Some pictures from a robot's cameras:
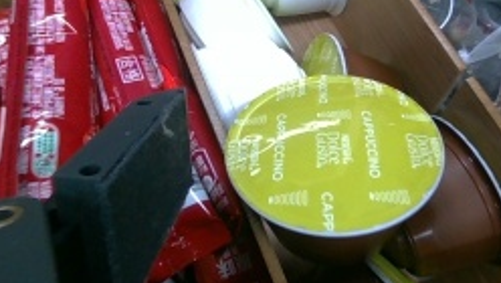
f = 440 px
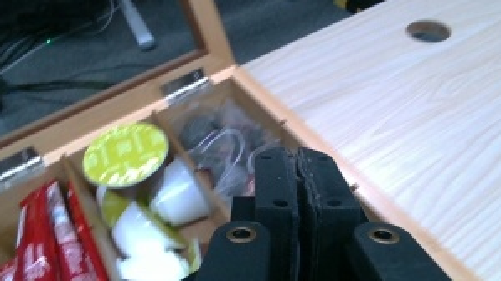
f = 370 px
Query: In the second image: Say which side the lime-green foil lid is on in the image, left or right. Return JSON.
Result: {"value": "left"}
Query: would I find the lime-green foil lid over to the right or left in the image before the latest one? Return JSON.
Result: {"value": "right"}
